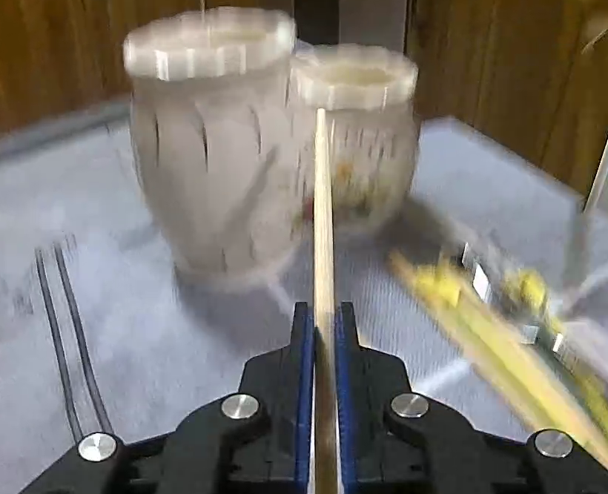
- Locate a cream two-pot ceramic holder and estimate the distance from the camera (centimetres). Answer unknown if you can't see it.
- [215, 160], 19.3 centimetres
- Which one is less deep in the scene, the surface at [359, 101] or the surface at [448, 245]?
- The surface at [359, 101]
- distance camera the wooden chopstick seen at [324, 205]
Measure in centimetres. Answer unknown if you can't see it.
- Roughly 15.5 centimetres
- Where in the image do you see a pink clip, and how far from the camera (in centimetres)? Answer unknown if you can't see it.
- unknown
